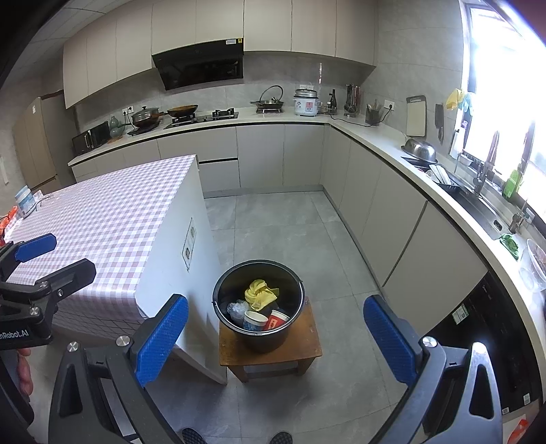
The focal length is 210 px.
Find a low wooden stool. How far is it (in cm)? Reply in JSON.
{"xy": [302, 340], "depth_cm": 66.0}
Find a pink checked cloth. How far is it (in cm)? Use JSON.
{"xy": [102, 219], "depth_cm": 46.3}
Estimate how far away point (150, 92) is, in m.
1.67
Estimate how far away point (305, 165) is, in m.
2.06
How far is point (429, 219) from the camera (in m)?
0.77
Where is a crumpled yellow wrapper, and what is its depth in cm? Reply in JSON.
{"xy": [260, 294], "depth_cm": 63.3}
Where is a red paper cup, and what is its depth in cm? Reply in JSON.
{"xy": [277, 319], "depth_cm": 57.7}
